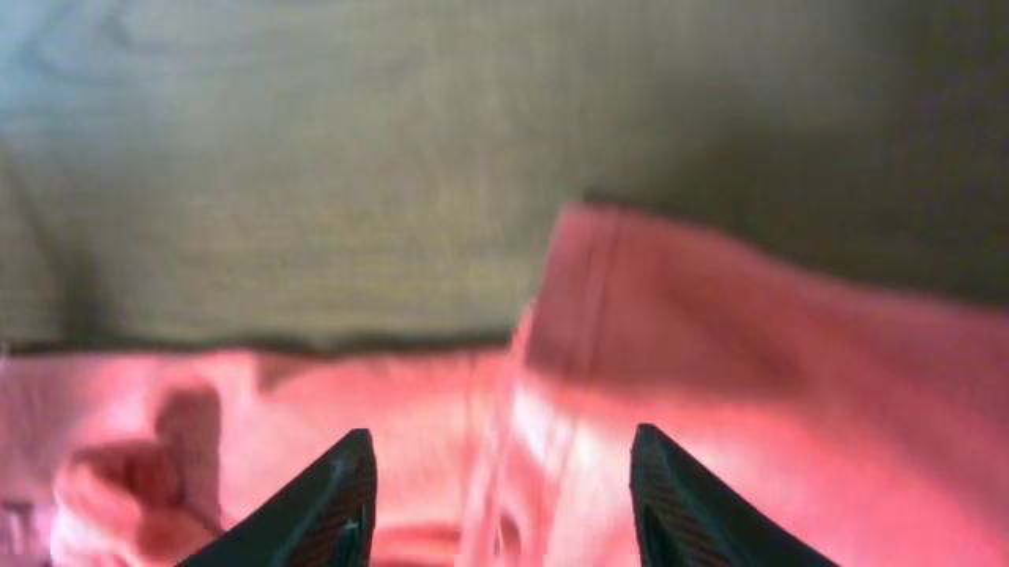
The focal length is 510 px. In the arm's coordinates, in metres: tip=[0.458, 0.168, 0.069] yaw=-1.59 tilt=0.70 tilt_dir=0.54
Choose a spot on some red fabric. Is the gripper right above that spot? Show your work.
Red fabric: pixel (741, 378)
Going straight down, the gripper lands at: (584, 429)
Error right in the image ≈ 0.043 m
Error up in the image ≈ 0.016 m
Image right, in the arm's axes = (cos(yaw), sin(yaw)) = (cos(-1.59), sin(-1.59)) = (-0.019, -1.000)
Image up, in the arm's axes = (-sin(yaw), cos(yaw)) = (1.000, -0.019)
Move = error right × image right + error up × image up = 0.043 × (-0.019, -1.000) + 0.016 × (1.000, -0.019) = (0.015, -0.043) m
Goal = tip + move = (0.458, 0.168) + (0.015, -0.043) = (0.473, 0.125) m
Length of the move = √(0.015² + (-0.043)²) = 0.046 m
Lined up (within 0.02 m)? 0.046 ≥ 0.02, so no
